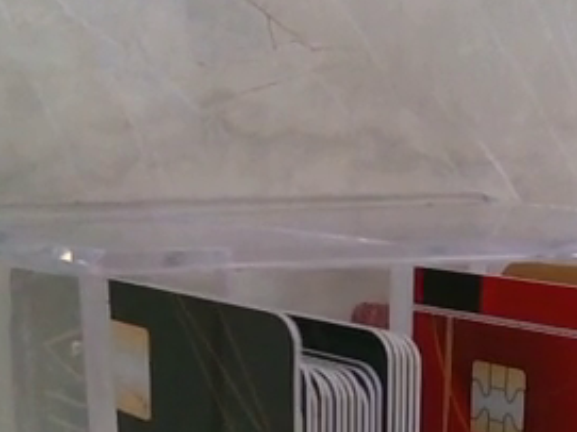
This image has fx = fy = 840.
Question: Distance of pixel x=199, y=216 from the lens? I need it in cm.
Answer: The depth is 13.7 cm.

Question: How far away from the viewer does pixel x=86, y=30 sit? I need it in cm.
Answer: I'd say 12.9 cm.

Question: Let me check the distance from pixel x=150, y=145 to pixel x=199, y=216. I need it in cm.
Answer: Straight line: 1.3 cm.

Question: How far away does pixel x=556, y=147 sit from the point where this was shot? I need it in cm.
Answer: That's 16.1 cm.

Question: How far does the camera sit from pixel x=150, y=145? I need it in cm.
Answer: Somewhere near 13.3 cm.

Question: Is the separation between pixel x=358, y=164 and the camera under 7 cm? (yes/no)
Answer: No

